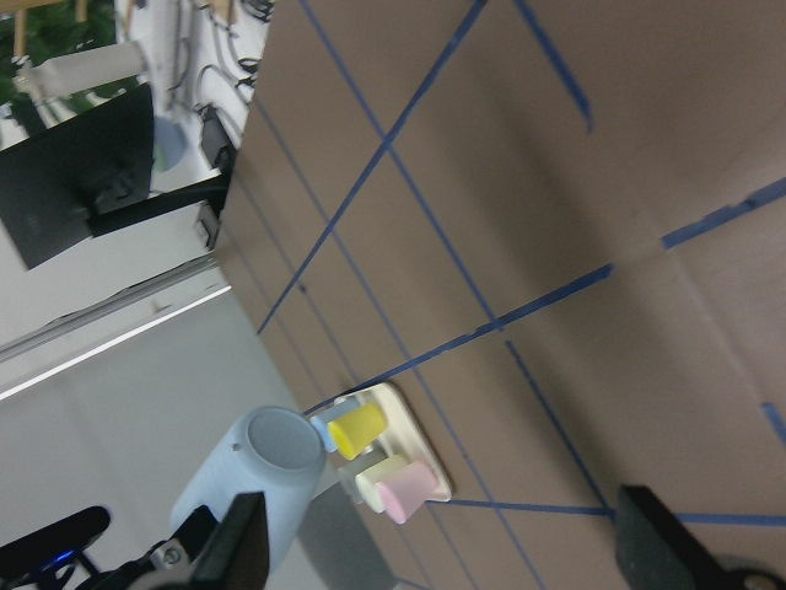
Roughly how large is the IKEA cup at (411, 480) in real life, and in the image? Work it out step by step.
Real span ≈ 10.0 cm
Edge pixels: (384, 508), (428, 464)
Span in the image = sqrt((428 - 384)^2 + (508 - 464)^2) = 62 px
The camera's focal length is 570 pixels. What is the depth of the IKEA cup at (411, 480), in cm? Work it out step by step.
Distance = focal length * real span / span in the image = 570 * 10.0 / 62 = 91.9 cm
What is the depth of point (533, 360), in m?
0.609
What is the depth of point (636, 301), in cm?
46.5
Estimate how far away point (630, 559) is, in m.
0.136
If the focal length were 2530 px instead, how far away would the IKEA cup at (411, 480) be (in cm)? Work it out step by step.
Distance = focal length * real span / span in the image = 2530 * 10.0 / 62 = 408.1 cm
